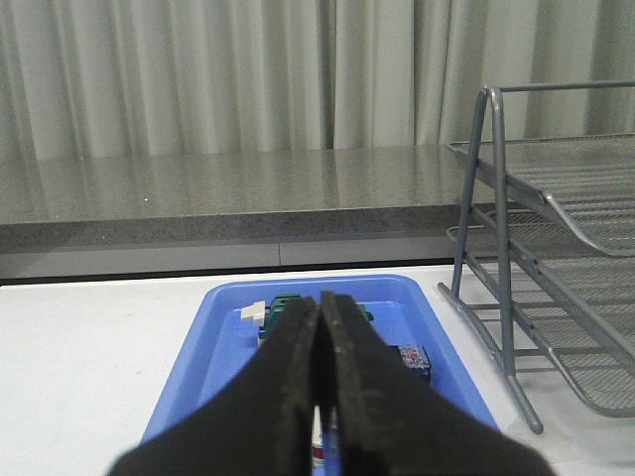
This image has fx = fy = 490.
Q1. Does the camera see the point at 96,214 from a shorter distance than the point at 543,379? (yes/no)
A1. No

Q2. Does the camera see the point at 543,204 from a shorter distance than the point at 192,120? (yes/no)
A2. Yes

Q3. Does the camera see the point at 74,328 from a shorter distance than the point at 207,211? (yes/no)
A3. Yes

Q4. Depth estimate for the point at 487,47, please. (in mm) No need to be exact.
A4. 1257 mm

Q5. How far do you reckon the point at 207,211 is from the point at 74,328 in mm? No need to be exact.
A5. 233 mm

